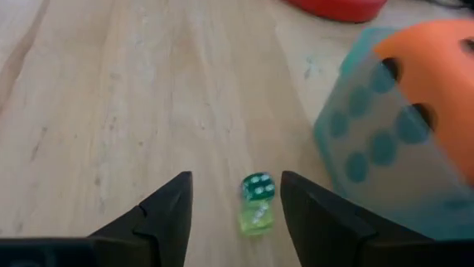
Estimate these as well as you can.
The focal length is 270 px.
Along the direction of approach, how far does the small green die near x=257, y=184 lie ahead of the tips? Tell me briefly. About 26 millimetres, forward only.
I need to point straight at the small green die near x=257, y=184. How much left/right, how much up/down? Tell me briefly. Just 13 millimetres to the right and 16 millimetres down.
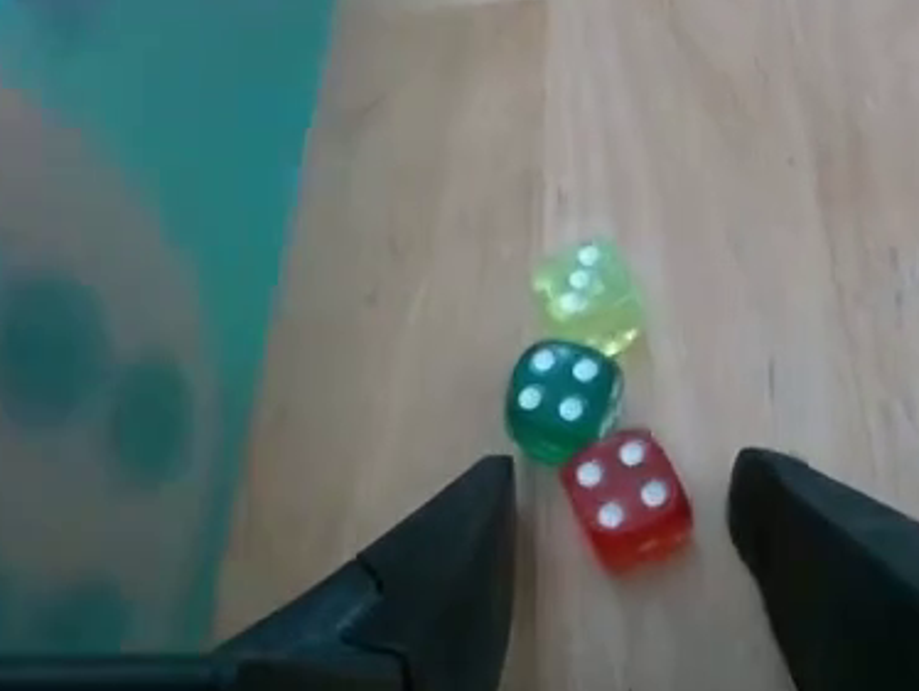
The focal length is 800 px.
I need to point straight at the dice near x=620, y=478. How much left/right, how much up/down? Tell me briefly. Just 2 millimetres to the left and 5 millimetres up.
